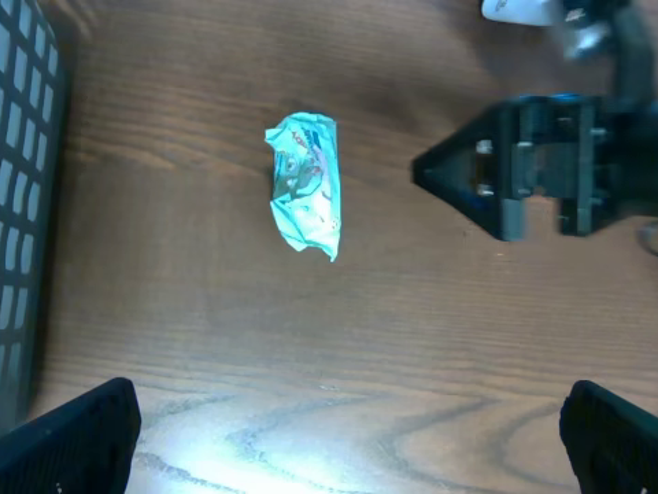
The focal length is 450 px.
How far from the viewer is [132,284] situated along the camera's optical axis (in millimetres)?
362

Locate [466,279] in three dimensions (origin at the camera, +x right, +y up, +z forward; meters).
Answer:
(0.124, -0.029, 0.393)

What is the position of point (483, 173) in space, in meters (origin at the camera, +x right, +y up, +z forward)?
(0.077, 0.037, 0.219)

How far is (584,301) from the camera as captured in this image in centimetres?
40.2

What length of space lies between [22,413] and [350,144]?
12.78 inches

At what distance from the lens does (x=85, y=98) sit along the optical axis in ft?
1.254

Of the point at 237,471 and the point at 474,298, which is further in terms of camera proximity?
the point at 474,298

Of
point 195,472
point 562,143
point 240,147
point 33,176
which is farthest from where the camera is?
point 240,147

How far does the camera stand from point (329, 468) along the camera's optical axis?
357mm

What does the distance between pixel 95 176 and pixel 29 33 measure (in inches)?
4.49

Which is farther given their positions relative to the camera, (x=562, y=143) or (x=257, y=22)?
(x=257, y=22)

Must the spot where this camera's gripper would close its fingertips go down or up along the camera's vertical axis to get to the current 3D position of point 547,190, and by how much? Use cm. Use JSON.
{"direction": "up", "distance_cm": 6.1}

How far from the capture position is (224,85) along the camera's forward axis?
0.398m

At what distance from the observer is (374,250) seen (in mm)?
389

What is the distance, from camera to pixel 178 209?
376 mm

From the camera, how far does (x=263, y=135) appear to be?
1.293 feet

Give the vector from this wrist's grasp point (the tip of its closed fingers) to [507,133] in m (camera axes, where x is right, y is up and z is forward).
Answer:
(0.079, 0.085, 0.104)

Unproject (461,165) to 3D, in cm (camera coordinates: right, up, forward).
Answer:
(7.0, 4.3, 23.2)

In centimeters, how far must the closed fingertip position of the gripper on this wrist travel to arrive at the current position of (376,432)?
29.7

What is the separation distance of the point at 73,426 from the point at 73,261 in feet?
1.060

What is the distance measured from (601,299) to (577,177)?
26.4 centimetres

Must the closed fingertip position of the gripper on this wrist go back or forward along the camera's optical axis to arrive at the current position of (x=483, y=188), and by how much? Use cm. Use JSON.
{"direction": "forward", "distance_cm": 12.2}

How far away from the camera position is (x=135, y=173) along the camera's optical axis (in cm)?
37.7

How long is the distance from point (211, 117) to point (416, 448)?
33.1cm

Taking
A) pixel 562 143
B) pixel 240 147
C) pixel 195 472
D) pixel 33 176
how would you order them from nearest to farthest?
pixel 562 143 → pixel 33 176 → pixel 195 472 → pixel 240 147

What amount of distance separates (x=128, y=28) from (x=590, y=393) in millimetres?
445

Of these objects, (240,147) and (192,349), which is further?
(240,147)
